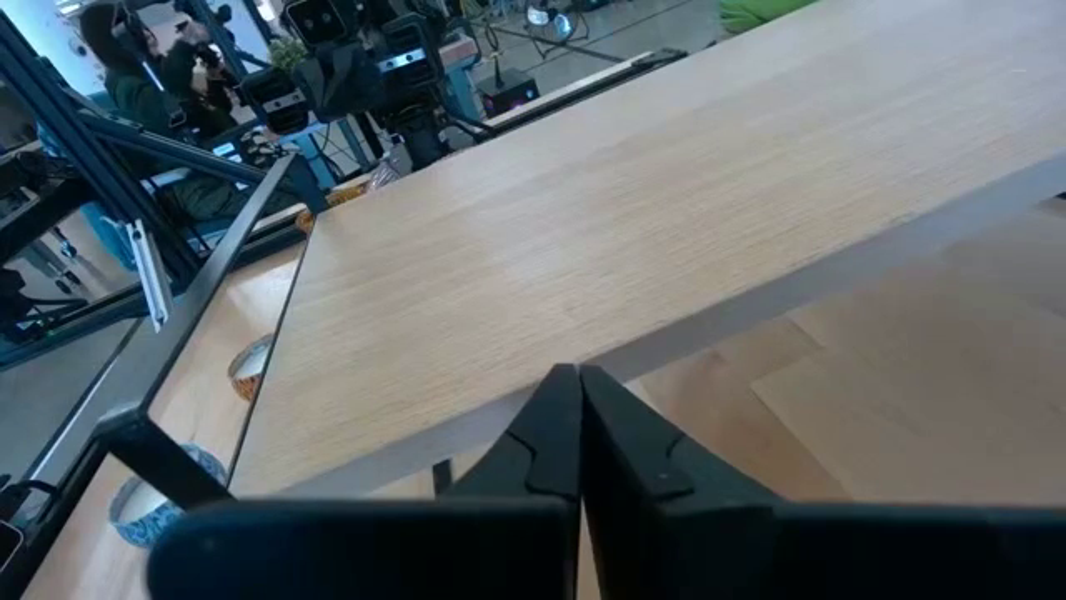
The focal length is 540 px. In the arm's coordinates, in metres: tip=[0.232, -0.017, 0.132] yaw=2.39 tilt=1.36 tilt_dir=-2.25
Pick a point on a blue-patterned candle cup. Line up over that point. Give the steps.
Blue-patterned candle cup: at (142, 514)
Going straight down, the gripper lands at: (593, 413)
Gap right in the picture ≈ -0.301 m
Gap up in the picture ≈ 0.117 m, ignoring height (the point only appears below the landing spot because of the viewpoint)
Picture right, in the arm's axes = (cos(yaw), sin(yaw)) = (cos(2.39), sin(2.39)) = (-0.731, 0.683)
Picture up, in the arm's axes = (-sin(yaw), cos(yaw)) = (-0.683, -0.731)
Move = gap right × picture right + gap up × picture up = -0.301 × (-0.731, 0.683) + 0.117 × (-0.683, -0.731) = (0.140, -0.291) m
New position = tip + move = (0.232, -0.017) + (0.140, -0.291) = (0.372, -0.308) m
Length of the move = √(0.140² + (-0.291)²) = 0.323 m
Lined up to begin with (within 0.02 m)? 0.323 ≥ 0.02, so no
